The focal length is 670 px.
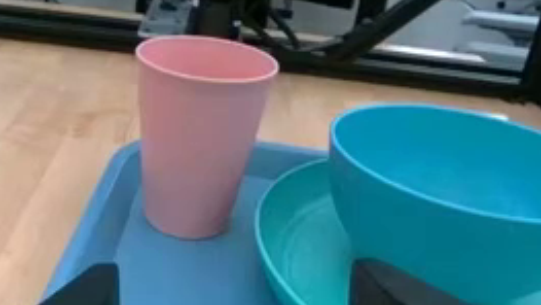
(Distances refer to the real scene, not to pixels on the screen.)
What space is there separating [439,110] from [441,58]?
415mm

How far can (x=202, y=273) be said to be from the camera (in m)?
0.390

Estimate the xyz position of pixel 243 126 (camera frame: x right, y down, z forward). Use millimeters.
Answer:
(-17, -15, 392)

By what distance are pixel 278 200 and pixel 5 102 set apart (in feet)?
0.955

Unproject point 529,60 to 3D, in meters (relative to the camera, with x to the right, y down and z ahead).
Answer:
(0.276, -0.099, 0.774)

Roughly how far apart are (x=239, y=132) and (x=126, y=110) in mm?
235

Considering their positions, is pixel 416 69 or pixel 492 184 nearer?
pixel 492 184

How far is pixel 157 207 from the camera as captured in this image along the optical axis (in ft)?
1.370

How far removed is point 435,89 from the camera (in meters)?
0.786

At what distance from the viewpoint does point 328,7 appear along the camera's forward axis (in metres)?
1.145

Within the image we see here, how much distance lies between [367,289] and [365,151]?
332 mm

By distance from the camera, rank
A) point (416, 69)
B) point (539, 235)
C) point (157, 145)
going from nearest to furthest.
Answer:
point (539, 235) < point (157, 145) < point (416, 69)

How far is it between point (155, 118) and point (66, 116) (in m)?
0.206

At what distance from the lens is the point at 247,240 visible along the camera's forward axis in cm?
43.2

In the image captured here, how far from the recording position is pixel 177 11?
0.819 metres

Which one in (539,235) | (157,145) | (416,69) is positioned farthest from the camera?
(416,69)

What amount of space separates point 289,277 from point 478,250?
107mm

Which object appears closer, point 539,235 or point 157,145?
point 539,235

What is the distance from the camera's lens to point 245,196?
18.97 inches

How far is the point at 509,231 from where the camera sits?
31.1cm

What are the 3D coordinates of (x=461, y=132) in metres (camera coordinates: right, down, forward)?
(0.118, -0.012, 0.442)

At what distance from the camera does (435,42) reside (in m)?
0.885

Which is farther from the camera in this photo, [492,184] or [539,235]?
[492,184]
